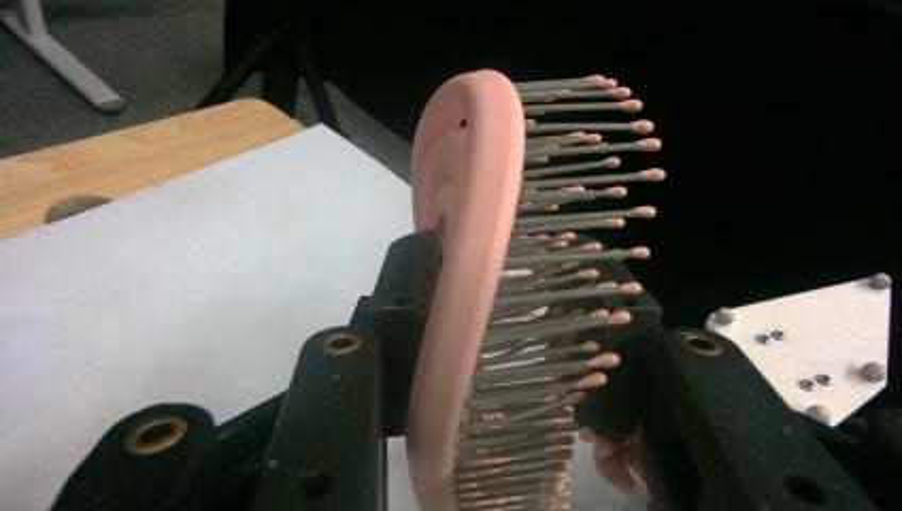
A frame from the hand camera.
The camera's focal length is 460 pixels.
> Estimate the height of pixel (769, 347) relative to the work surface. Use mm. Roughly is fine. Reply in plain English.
Its height is 199 mm.
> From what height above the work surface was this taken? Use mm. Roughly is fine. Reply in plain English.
The camera is at 295 mm.
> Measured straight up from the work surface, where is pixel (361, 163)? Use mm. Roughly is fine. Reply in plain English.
Its height is 0 mm.
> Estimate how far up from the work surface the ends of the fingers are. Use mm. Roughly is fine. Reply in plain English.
The drop is 220 mm.
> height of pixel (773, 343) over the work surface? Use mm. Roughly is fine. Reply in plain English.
It's 200 mm up.
